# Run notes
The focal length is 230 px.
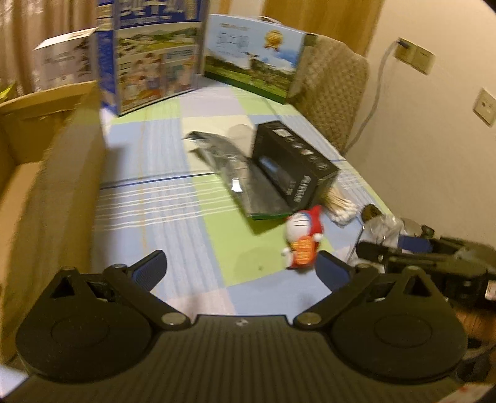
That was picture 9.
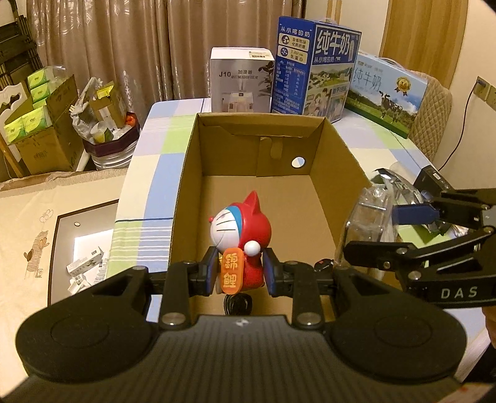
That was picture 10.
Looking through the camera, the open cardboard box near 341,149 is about 30.4 centimeters away.
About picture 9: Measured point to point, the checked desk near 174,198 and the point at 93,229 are 11.6 centimeters apart.
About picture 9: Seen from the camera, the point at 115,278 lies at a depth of 7.8 centimeters.
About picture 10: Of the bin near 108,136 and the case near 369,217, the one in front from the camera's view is the case.
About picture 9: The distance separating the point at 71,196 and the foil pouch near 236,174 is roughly 18.8 centimeters.
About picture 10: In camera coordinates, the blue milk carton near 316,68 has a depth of 40.8 centimeters.
